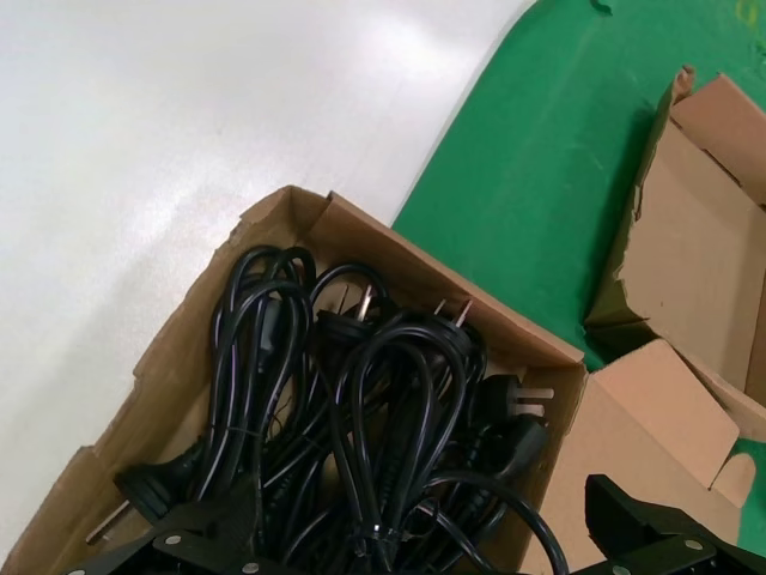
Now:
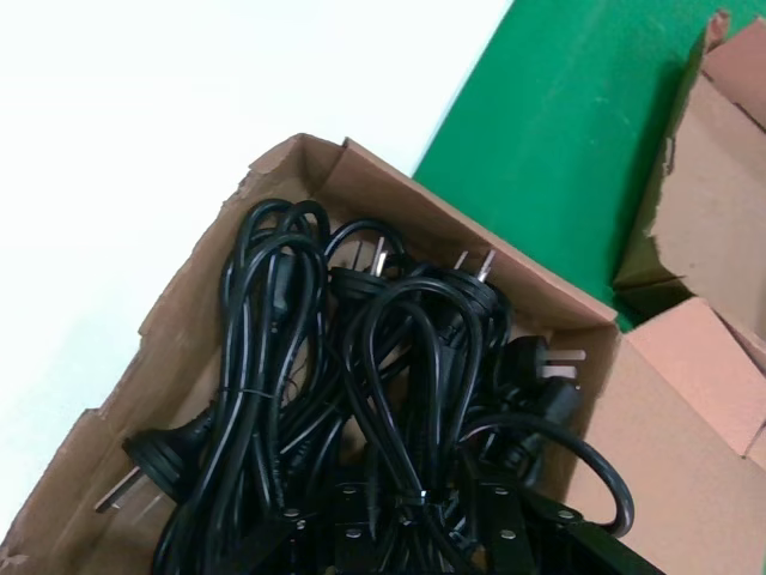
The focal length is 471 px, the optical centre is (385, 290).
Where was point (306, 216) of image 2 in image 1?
[294, 261]
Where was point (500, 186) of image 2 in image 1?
[479, 229]
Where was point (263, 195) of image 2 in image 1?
[253, 242]
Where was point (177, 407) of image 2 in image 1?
[166, 442]
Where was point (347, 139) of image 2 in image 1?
[332, 192]
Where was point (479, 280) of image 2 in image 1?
[456, 326]
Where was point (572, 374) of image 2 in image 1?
[541, 412]
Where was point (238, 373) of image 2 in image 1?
[225, 411]
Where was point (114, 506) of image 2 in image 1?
[104, 537]
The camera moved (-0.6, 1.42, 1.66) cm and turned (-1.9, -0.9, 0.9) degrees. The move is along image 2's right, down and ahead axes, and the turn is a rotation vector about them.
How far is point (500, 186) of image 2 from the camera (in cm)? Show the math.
Same point in image 1: (479, 229)
Lens distortion: small
Without the rotation = (479, 229) rotated by (1.9, 0.9, -0.9) degrees = (486, 211)
Parallax in y = 211 - 186 = 25 px
Pixels from centre = 211 - 290 = -79 px
Depth = (focal length · move down - pixels from centre · move ahead) / parallax = (471 · 1.42 - (-79) · 1.66) / 25 = (668.82 - (-131.14)) / 25 = 799.96 / 25 = 32.0 cm
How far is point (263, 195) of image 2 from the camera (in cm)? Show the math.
Same point in image 1: (253, 242)
Lens distortion: small
Without the rotation = (253, 242) rotated by (1.9, 0.9, -0.9) degrees = (260, 228)
Parallax in y = 228 - 195 = 33 px
Pixels from centre = 228 - 290 = -62 px
Depth = (focal length · move down - pixels from centre · move ahead) / parallax = (471 · 1.42 - (-62) · 1.66) / 33 = (668.82 - (-102.92)) / 33 = 771.74 / 33 = 23.4 cm
